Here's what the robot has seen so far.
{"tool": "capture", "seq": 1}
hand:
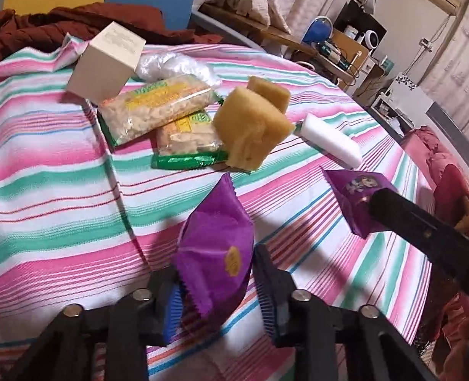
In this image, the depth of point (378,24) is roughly 163.9 centimetres.
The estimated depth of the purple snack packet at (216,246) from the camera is 10.0 centimetres.
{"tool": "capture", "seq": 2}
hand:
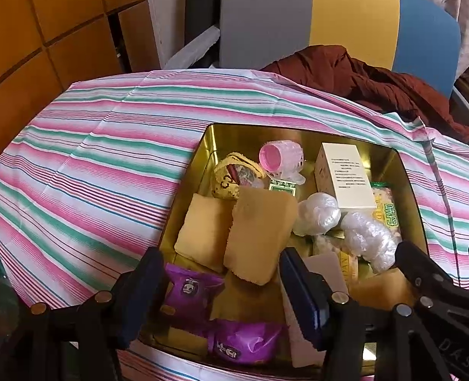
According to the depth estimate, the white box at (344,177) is 23.9 centimetres from the camera.
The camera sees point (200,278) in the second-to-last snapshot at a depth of 9.4 centimetres.
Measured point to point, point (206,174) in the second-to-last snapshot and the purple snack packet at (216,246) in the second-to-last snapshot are 9.2 centimetres apart.
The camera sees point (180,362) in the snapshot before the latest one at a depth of 8.9 centimetres.
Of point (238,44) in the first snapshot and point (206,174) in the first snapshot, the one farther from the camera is point (238,44) in the first snapshot.
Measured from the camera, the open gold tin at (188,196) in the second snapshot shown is 24.9 centimetres away.
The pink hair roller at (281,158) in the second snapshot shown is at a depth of 25.3 centimetres.
